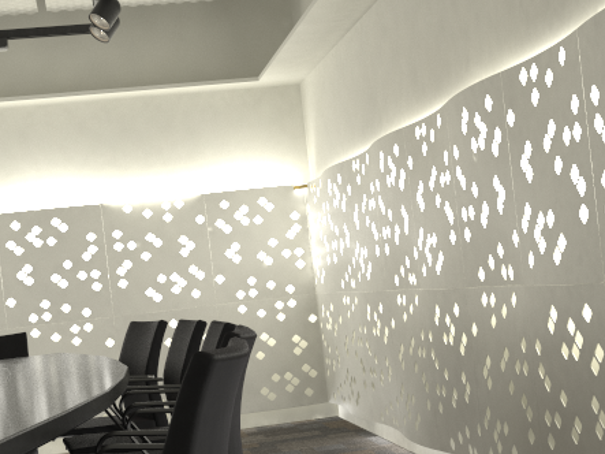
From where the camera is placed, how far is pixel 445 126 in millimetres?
4304

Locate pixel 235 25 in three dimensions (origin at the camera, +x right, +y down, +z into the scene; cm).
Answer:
(-40, -120, 734)

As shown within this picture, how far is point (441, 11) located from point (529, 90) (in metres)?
1.02

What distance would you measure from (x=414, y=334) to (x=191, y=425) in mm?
3136

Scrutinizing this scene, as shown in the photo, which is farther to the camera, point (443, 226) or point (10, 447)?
point (443, 226)

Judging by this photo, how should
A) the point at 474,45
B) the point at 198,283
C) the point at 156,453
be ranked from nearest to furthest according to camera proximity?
the point at 156,453 < the point at 474,45 < the point at 198,283

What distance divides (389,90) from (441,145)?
946 millimetres

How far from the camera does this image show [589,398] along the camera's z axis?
324 cm

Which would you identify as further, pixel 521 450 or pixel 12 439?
pixel 521 450

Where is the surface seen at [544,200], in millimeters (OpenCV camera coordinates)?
(683, -75, 3416)

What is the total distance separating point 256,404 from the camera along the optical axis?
7064 mm

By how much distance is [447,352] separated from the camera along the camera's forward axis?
4533 millimetres

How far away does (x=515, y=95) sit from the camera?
11.8 ft

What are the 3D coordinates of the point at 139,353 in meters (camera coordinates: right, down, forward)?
(-0.66, 0.52, 4.94)

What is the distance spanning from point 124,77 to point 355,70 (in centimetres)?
186

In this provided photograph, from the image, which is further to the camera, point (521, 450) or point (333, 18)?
point (333, 18)

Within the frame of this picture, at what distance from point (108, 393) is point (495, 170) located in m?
1.61

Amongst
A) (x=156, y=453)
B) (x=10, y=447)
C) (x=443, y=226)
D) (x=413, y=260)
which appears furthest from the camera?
(x=413, y=260)

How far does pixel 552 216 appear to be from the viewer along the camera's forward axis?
11.7ft

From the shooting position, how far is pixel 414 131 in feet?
15.6

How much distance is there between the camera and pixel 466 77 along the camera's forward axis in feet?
13.9

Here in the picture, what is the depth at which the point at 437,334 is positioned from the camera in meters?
4.63

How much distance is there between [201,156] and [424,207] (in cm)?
281
